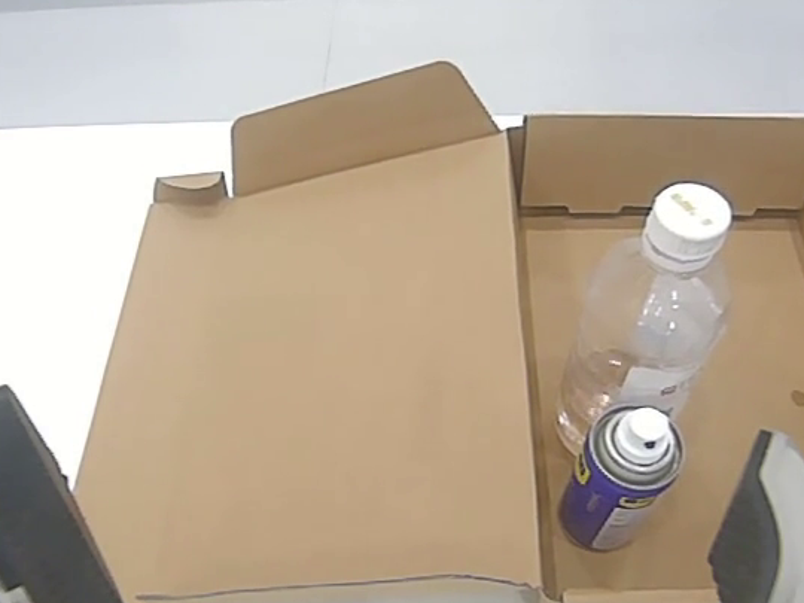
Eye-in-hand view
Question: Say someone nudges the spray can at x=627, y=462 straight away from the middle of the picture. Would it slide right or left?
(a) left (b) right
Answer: b

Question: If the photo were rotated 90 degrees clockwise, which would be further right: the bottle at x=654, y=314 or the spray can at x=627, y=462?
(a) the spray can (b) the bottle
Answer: b

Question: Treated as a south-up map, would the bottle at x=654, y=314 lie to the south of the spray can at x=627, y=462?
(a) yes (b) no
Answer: a

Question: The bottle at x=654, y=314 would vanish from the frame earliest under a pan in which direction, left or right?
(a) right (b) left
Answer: b

